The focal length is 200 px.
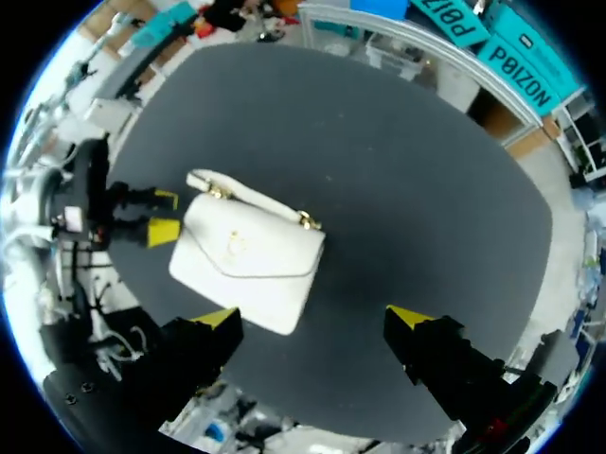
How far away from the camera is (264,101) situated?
1.009ft

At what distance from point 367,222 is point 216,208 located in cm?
20.8

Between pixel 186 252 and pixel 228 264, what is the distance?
76 mm

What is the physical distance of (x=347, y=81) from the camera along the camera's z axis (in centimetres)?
29.5

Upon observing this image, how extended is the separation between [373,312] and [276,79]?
456 millimetres

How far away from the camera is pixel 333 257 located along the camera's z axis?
10.99 inches

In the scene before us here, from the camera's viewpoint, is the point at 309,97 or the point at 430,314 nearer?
the point at 430,314

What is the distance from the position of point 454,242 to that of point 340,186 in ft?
0.666

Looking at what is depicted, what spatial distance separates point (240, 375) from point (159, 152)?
49.6 cm

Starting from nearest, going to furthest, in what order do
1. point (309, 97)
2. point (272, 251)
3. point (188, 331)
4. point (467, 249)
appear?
point (188, 331), point (272, 251), point (467, 249), point (309, 97)

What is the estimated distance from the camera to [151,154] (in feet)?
1.101

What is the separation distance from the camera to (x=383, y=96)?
28.6 centimetres

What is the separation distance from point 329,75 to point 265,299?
0.405 m

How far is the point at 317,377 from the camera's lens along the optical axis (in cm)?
27.0

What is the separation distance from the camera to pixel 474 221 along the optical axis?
257mm

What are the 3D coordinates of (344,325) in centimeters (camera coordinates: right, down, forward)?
(4.6, 13.3, 27.1)

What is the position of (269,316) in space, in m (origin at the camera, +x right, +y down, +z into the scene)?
(-0.053, 0.099, 0.227)

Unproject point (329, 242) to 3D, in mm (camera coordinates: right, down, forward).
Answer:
(24, 10, 281)

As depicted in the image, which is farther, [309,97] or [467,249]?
[309,97]

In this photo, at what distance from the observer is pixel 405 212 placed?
0.893 feet

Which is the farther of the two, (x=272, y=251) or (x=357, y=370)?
(x=357, y=370)

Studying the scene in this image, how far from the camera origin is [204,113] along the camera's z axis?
32.2 centimetres

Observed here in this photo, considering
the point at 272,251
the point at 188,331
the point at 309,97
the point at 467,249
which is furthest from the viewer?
the point at 309,97
